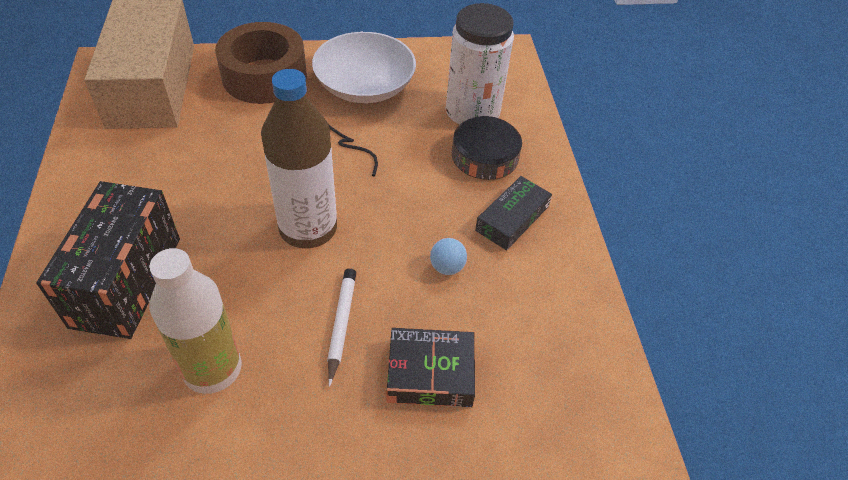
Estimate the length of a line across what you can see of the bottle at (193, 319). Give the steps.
Physical span ≈ 5.4 cm
Opposite edges: (160, 333), (223, 307)
Span in the image = sqrt((223 - 160)^2 + (333 - 307)^2) = 68 px
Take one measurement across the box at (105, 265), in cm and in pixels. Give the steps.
Physical span ≈ 15.5 cm
Opposite edges: (74, 329), (143, 187)
Span in the image = sqrt((143 - 74)^2 + (329 - 187)^2) = 158 px
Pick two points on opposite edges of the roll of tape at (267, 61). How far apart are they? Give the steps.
Physical span ≈ 11.0 cm
Opposite edges: (219, 69), (304, 55)
Span in the image = sqrt((304 - 219)^2 + (69 - 55)^2) = 86 px
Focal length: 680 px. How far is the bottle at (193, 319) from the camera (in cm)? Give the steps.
Depth = focal length * physical span / span in the image = 680 * 5.4 / 68 = 54.0 cm
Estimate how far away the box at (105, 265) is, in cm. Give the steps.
Depth = focal length * physical span / span in the image = 680 * 15.5 / 158 = 66.7 cm
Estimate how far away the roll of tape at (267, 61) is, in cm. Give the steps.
Depth = focal length * physical span / span in the image = 680 * 11.0 / 86 = 87.0 cm
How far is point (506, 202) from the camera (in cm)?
78.1
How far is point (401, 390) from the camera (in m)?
0.626
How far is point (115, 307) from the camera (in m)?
0.634
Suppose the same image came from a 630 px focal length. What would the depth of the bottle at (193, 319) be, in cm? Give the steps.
Depth = focal length * physical span / span in the image = 630 * 5.4 / 68 = 50.0 cm
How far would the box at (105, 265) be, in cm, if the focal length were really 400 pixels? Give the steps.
Depth = focal length * physical span / span in the image = 400 * 15.5 / 158 = 39.2 cm
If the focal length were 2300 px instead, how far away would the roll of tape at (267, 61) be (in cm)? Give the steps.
Depth = focal length * physical span / span in the image = 2300 * 11.0 / 86 = 294.2 cm
